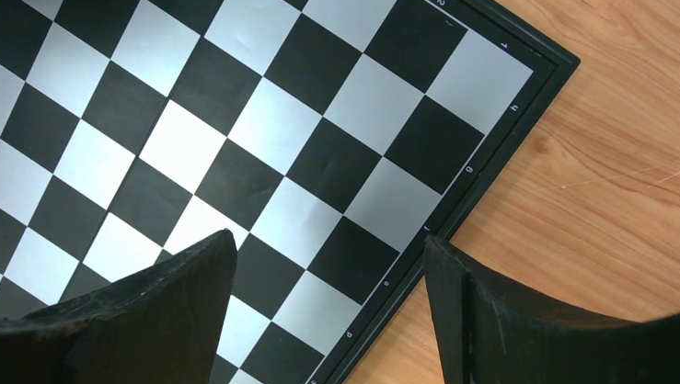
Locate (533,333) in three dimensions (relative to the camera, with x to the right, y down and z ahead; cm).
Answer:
(3.1, 2.2, 6.2)

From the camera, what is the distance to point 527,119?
18.4cm

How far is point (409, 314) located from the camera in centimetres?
22.2

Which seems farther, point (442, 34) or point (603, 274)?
point (603, 274)

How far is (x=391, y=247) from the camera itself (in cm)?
20.0

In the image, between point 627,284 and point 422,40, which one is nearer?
point 422,40

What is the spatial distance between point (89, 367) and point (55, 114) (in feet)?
0.639

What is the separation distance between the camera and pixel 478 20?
0.594ft

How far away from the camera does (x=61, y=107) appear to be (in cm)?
20.9

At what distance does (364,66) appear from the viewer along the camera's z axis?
0.621ft

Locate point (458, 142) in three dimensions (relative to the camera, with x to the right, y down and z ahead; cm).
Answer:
(5.7, -2.4, 19.0)

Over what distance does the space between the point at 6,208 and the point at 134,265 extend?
80 mm

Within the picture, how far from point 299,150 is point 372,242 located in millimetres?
60

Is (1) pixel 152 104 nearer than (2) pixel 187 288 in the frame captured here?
No

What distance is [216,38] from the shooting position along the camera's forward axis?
0.195 meters

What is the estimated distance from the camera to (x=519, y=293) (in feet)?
0.285

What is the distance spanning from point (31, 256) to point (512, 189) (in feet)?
0.887

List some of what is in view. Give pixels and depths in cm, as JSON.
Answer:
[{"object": "board", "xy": [547, 68], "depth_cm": 18.0}]
